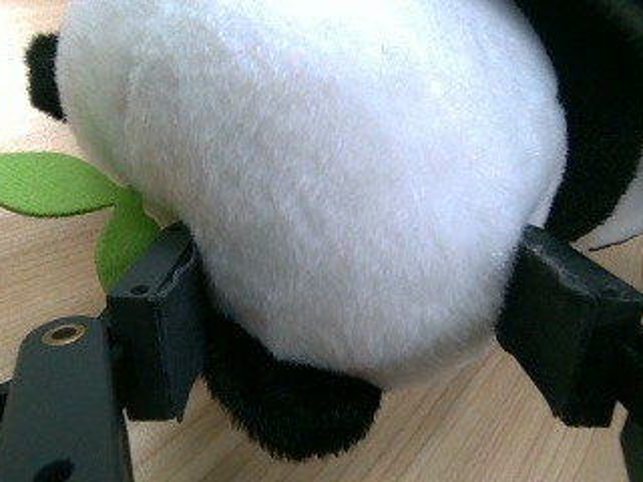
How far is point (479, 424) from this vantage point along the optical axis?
0.156 m

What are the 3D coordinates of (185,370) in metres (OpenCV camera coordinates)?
(-0.025, 0.023, 0.078)

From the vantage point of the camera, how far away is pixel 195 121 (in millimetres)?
75

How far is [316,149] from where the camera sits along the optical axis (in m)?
0.070

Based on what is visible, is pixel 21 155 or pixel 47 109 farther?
pixel 21 155

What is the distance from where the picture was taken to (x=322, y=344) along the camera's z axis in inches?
3.09

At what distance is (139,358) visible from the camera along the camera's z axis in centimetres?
6.9

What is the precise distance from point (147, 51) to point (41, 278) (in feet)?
0.317

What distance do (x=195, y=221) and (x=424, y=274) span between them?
4.2 centimetres

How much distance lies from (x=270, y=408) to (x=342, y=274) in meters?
0.029

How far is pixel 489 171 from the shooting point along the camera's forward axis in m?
0.078

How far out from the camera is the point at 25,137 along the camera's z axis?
0.169m

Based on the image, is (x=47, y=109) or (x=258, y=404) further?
(x=47, y=109)

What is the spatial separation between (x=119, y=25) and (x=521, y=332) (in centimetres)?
9.2

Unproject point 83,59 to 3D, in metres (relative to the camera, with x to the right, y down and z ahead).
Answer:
(-0.047, -0.036, 0.084)

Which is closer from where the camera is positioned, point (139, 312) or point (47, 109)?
point (139, 312)

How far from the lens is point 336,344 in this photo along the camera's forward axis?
78mm

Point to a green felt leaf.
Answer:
(45, 183)
